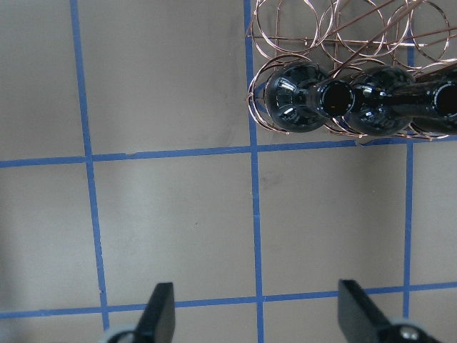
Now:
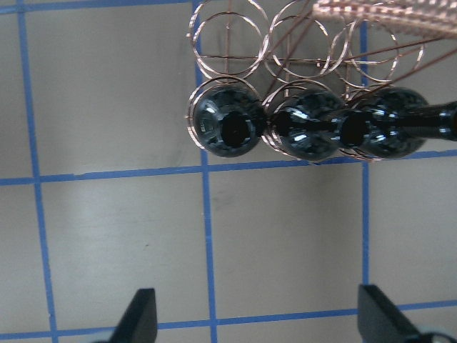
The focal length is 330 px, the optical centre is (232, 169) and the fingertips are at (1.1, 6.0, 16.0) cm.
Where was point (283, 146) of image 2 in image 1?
[351, 122]
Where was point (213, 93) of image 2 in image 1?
[285, 71]
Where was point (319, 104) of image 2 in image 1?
[393, 80]
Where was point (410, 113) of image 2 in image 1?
out of view
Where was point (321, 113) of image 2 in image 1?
[395, 88]
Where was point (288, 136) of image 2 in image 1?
[359, 111]
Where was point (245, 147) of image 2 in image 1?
[317, 123]
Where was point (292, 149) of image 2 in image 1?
[360, 125]
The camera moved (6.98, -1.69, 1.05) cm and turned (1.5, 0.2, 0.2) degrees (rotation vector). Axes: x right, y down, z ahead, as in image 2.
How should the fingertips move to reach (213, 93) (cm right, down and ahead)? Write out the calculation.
Same point in image 1: (285, 71)
Lens distortion: small
With the camera's turn undone = (285, 71) rotated by (-1.5, -0.2, -0.2) degrees = (283, 80)
Shift in x = 283 - 213 = 70 px
Pixels from centre = 283 - 232 = 51 px
Depth = (focal length * move right - pixels from centre * move ahead) / shift = (330 * 6.98 - 51 * 1.05) / 70 = (2303.4 - 53.55) / 70 = 2249.85 / 70 = 32.1 cm
Right of the camera = (x - centre x) * depth / focal length = (213 - 232) * 32.1 / 330 = -1.8 cm
Down from the camera = (y - centre y) * depth / focal length = (93 - 169) * 32.1 / 330 = -7.4 cm
Offset = (right, down, depth) - fingertips = (-1.8, -7.4, 32.1) - (1.1, 6.0, 16.0) = (-2.9, -13.4, 16.1) cm
Would the fingertips close on that exact spot? no
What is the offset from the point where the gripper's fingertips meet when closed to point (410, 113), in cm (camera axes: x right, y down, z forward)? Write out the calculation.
Same point in image 1: out of view, so can't triangulate
Depth by eye ~ 28.9 cm
Right of the camera = (x - centre x) * depth / focal length = (410 - 232) * 28.9 / 330 = 15.6 cm
Down from the camera = (y - centre y) * depth / focal length = (113 - 169) * 28.9 / 330 = -4.9 cm
Offset = (right, down, depth) - fingertips = (15.6, -4.9, 28.9) - (1.1, 6.0, 16.0) = (14.5, -10.9, 12.9) cm
Would the fingertips close on that exact spot? no
